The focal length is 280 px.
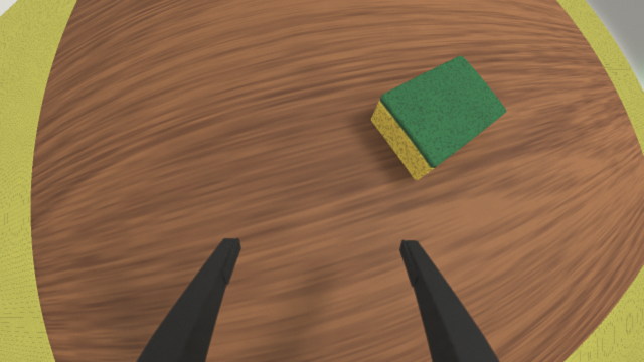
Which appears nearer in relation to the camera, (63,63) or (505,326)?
(505,326)

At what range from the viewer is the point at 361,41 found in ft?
0.73

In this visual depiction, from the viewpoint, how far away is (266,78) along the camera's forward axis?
0.21m

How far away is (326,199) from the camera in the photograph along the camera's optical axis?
18.4cm

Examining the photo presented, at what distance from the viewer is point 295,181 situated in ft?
0.61

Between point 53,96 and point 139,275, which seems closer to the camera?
point 139,275

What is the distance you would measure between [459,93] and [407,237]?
4.29 inches

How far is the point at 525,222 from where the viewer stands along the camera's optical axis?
0.610 ft

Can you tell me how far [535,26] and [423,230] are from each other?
34.6cm

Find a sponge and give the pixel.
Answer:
(436,115)

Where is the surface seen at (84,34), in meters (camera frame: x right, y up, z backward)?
(-0.304, 0.187, -0.223)

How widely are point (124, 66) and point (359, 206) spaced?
0.26 meters

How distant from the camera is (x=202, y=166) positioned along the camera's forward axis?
18.6 cm

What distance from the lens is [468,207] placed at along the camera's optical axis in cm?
18.7

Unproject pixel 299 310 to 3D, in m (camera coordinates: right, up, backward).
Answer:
(-0.015, -0.083, -0.164)

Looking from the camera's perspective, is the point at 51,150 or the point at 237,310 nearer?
the point at 237,310

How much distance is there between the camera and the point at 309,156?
19.1 centimetres

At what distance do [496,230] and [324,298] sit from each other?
0.461 feet
